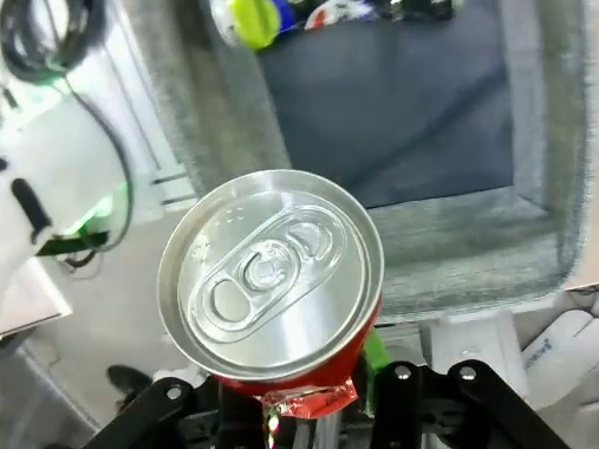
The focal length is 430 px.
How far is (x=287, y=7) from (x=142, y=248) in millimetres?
1499

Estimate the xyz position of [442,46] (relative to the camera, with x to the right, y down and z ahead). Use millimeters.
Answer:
(89, -111, 242)

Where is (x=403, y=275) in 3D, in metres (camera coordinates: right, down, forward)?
(0.071, 0.035, 0.286)

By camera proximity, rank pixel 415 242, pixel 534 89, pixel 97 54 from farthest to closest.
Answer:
pixel 97 54 > pixel 415 242 > pixel 534 89

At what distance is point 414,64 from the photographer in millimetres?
252

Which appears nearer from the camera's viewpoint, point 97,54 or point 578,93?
point 578,93

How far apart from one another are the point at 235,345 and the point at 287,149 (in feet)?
0.728

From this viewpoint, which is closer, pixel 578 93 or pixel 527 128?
pixel 578 93

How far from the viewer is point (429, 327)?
156.3 centimetres

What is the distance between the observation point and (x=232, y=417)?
94 millimetres

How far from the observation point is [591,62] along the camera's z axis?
16.1 cm

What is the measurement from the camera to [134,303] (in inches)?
68.91

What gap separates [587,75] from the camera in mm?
167

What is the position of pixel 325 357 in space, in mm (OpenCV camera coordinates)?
(6, 29, 91)

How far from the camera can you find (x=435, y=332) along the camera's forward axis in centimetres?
153.8

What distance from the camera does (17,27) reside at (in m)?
0.391

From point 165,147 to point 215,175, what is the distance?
26.1 centimetres

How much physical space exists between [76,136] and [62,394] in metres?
2.748

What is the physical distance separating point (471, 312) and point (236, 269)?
21.0 centimetres

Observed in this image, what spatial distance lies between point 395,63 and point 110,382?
2471 mm

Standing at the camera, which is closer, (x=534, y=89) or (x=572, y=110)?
(x=572, y=110)

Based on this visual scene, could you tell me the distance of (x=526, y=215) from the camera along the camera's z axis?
0.277 meters

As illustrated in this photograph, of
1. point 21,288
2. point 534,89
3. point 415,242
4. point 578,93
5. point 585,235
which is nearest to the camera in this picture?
point 578,93
